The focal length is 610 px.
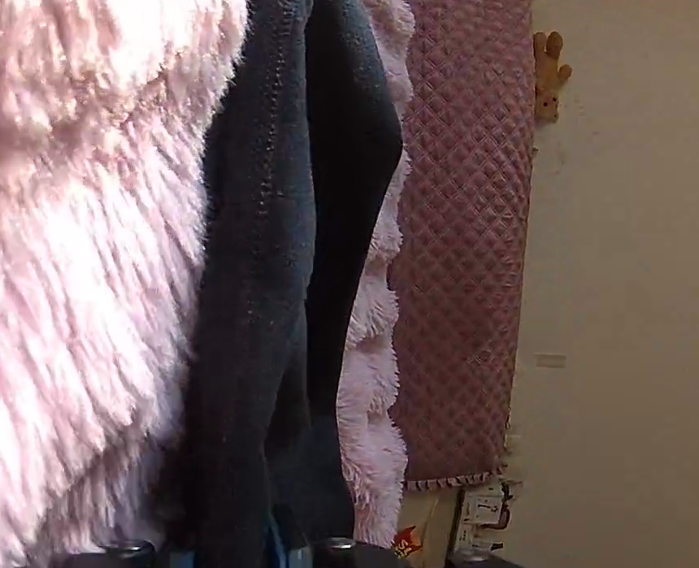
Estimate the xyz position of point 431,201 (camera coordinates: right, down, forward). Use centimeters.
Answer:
(23.0, -23.0, 165.3)

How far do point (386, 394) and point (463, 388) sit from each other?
131.6 centimetres

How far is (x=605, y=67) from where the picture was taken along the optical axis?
1834mm

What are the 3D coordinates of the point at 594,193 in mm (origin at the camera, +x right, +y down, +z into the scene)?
(834, -320, 1916)

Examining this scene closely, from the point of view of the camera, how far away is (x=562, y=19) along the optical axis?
1.811 metres

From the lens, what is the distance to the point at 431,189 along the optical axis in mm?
1647

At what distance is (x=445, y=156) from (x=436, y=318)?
452 millimetres

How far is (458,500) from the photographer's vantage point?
1.872m

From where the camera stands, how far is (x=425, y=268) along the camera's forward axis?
5.504 ft

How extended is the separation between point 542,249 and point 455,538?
998 millimetres

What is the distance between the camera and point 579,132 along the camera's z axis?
6.179 ft

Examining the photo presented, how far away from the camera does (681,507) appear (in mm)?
2048

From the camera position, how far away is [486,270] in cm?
172.2

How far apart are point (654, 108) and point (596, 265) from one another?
0.597 metres

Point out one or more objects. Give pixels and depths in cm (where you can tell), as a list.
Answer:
- pants (283, 238)
- quilted pink headboard (462, 157): 165.3 cm
